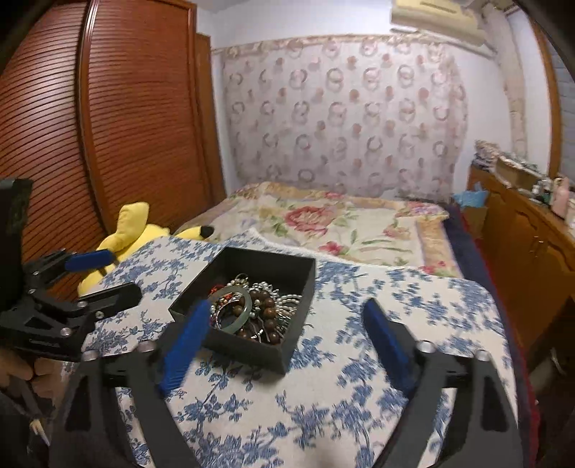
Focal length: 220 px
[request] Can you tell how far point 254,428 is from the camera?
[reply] 14.5 cm
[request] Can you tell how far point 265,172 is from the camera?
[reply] 217.5 cm
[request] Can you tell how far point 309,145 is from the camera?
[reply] 189.5 cm
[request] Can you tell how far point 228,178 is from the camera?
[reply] 226.4 cm
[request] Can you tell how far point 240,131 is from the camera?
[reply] 201.2 cm
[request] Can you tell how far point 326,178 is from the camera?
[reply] 200.7 cm
